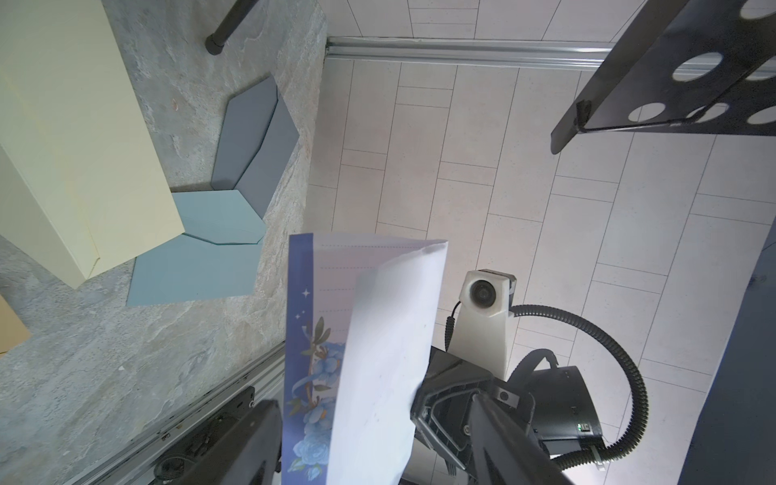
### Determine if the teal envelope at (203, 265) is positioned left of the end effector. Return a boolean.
true

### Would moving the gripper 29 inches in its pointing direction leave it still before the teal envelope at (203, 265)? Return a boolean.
false

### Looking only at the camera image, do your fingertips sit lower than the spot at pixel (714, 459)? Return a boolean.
false

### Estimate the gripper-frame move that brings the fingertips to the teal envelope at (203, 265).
10.2 inches left, then 4.3 inches down, then 11.6 inches forward

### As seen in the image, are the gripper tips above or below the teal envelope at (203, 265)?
below

